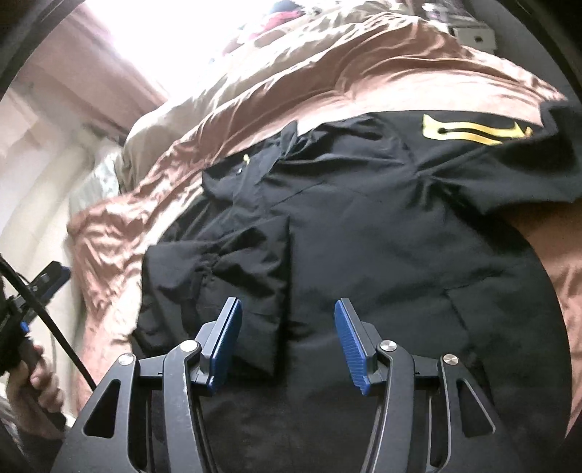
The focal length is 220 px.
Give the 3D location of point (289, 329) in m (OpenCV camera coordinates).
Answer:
(0.003, 0.088, 0.223)

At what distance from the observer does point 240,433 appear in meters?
0.174

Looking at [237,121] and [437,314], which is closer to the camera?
[437,314]

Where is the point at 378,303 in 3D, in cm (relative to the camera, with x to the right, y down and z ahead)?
(8.0, 5.4, 18.7)

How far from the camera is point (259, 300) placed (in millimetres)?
259

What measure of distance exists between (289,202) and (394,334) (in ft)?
0.730

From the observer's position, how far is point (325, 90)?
515 mm

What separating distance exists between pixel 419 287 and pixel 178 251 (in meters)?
0.391

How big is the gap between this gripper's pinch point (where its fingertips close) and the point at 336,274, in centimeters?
11.0

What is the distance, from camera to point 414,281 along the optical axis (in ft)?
0.585

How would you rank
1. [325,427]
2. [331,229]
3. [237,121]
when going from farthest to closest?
[237,121]
[331,229]
[325,427]

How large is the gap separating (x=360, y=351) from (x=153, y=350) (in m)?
0.371

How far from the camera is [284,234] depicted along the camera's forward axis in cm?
28.7

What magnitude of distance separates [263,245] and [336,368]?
6.95 inches

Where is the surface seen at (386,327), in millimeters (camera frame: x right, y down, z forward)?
(82, 70, 171)

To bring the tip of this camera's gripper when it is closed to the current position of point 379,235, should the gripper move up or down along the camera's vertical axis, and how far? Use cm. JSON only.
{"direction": "up", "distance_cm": 4.4}

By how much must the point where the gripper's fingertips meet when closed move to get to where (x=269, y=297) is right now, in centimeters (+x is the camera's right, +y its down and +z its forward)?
(-2.0, 2.5, 12.6)

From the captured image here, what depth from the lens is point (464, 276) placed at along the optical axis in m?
0.152

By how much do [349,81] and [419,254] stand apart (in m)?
0.519

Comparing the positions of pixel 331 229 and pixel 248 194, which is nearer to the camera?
pixel 331 229

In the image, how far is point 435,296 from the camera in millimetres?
160

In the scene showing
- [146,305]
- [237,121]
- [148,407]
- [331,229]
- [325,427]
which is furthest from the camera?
[237,121]

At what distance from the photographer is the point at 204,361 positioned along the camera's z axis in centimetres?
6.8

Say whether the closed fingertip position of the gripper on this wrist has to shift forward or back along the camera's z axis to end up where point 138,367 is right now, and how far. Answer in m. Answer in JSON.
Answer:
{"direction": "back", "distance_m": 0.069}

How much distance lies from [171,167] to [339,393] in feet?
2.716

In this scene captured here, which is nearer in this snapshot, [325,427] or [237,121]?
[325,427]

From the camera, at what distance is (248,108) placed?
58.3 cm
